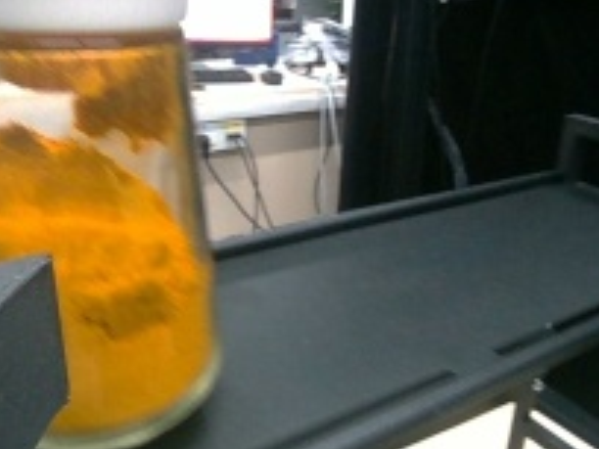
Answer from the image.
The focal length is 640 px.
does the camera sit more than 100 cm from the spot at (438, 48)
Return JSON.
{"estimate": true}

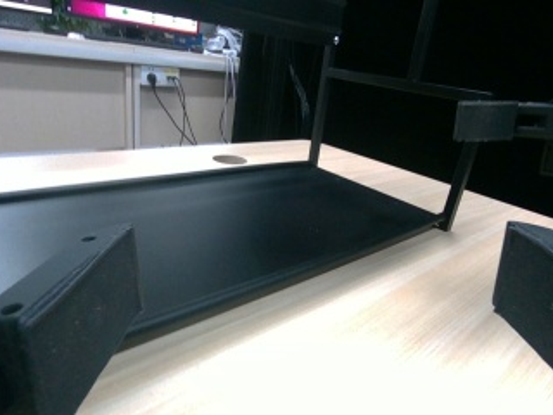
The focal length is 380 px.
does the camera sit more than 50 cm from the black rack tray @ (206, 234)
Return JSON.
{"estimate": false}

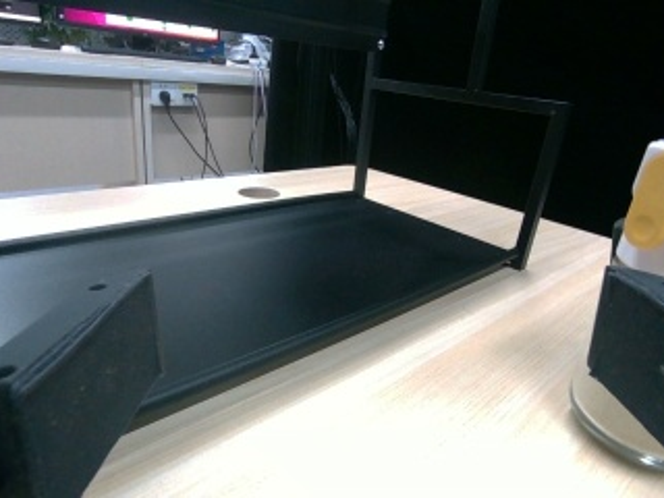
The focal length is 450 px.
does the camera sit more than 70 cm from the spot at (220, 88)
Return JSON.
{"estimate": true}

